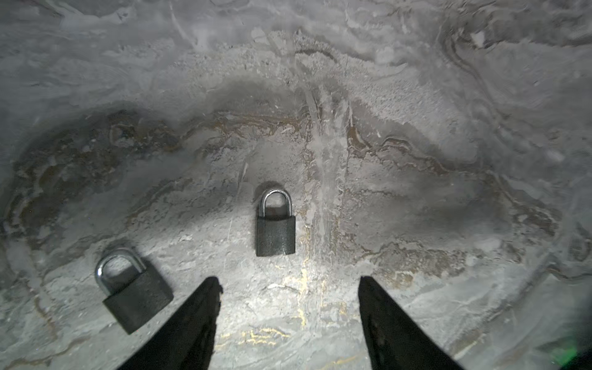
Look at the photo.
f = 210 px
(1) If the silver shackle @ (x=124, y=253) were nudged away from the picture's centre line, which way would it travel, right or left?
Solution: Left.
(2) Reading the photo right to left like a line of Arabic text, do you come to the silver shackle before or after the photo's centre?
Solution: After.
